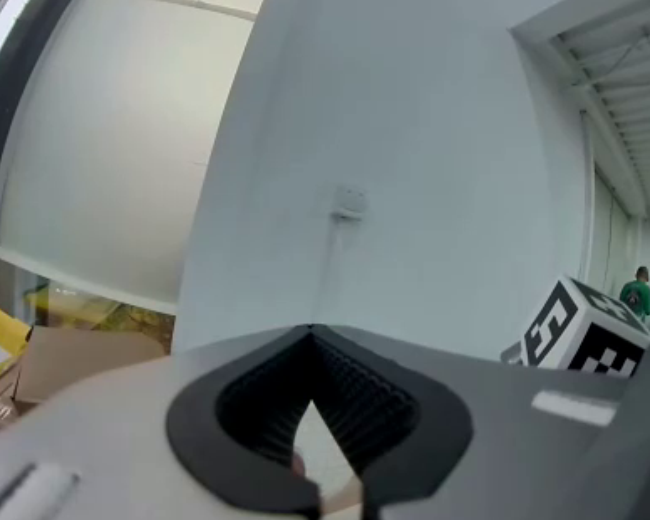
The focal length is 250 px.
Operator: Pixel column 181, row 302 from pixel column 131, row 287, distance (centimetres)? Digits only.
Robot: 46.4
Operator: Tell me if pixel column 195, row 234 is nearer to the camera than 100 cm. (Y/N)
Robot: Y.
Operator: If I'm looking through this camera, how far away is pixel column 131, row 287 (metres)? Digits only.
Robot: 0.807
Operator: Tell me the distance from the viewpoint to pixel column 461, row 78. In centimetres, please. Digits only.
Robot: 75.0
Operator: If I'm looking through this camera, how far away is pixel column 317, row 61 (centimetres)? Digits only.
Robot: 55.3
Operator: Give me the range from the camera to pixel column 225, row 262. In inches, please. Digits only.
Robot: 22.1
